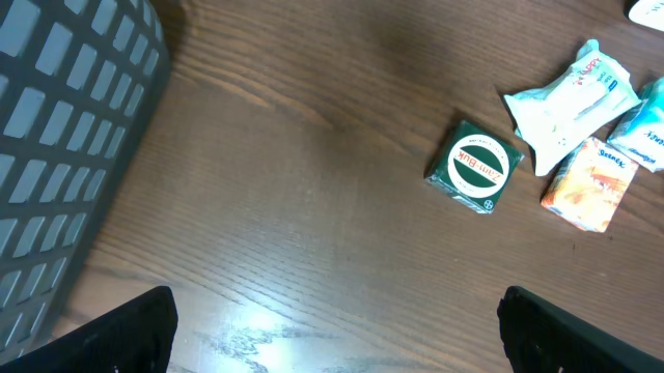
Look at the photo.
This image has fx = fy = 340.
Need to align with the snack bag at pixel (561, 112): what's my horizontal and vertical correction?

right 20.5 centimetres and up 0.0 centimetres

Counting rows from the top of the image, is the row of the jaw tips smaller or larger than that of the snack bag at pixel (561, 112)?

larger

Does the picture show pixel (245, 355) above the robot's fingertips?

no

